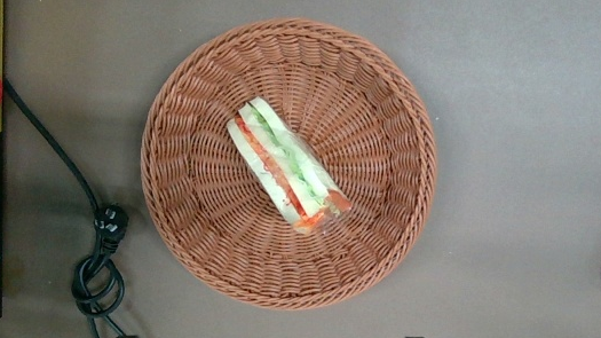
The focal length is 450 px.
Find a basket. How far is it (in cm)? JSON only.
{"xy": [337, 91], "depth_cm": 45.7}
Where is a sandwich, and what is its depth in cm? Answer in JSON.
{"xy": [303, 194], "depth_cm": 37.6}
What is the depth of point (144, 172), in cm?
44.4
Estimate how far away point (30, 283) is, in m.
0.538
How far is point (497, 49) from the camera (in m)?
0.459
